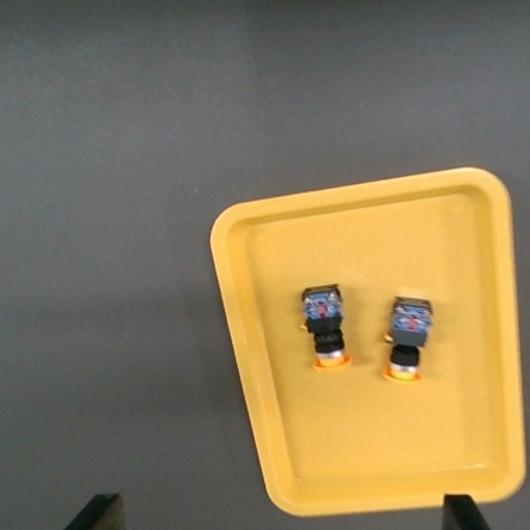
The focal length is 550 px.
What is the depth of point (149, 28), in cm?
47.6
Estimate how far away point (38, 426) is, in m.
0.621
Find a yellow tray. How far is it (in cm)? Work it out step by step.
Location: (350, 440)
Edges: (236, 354), (516, 331)
Apparent size = √((516 − 236)² + (354 − 331)²) = 281 px
True size ≈ 26.7 cm
Depth = focal length × true size / apparent size = 550 × 26.7 / 281 = 52.3 cm
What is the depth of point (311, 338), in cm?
54.6
